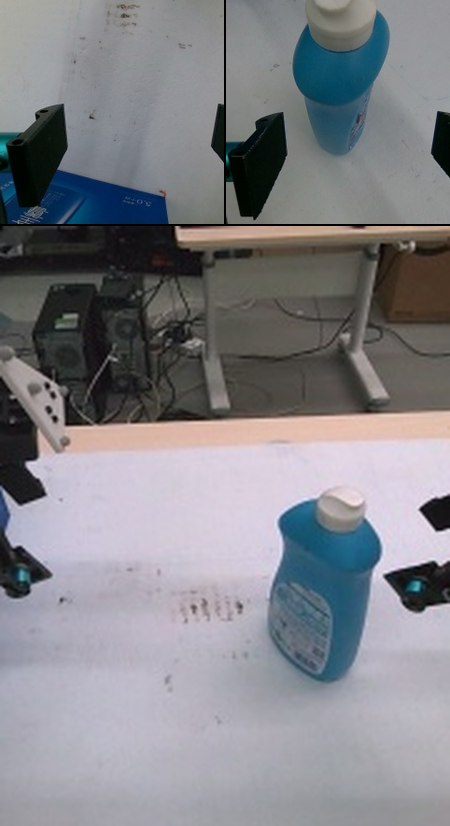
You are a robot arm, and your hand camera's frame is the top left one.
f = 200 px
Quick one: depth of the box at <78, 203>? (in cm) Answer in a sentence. The depth of the box at <78, 203> is 21.0 centimetres.
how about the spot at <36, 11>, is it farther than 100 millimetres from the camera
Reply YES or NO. YES
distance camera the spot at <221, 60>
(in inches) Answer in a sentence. Relative to the camera, the spot at <221, 60> sits at a depth of 9.3 inches.
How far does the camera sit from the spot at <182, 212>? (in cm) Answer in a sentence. From the lens, the spot at <182, 212> is about 25.6 centimetres away.
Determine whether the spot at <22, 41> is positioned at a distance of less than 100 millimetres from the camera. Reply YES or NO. NO
